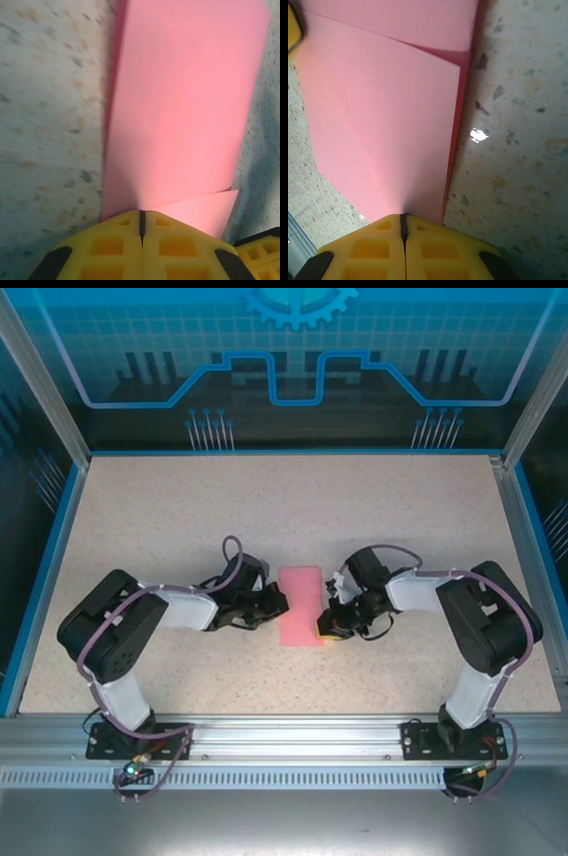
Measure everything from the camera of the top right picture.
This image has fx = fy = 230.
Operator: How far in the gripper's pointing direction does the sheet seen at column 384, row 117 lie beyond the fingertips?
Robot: 0.6 centimetres.
